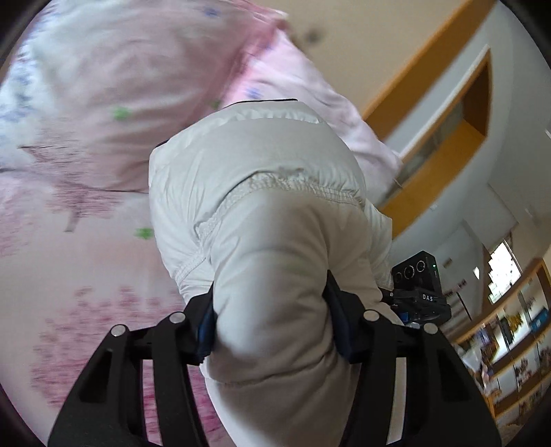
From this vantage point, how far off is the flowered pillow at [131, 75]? 17.9 cm
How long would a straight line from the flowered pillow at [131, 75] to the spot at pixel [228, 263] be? 28.9 cm
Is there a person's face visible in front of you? No, there is no face visible in the view.
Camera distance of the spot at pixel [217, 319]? 8.4 cm
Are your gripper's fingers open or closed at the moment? Partly open, around pale fabric
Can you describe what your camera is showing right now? Two black gripper fingers are pressed into a bulging whitish fabric item above a bed with floral bedding, with wooden shelving tilted in the background on the right.
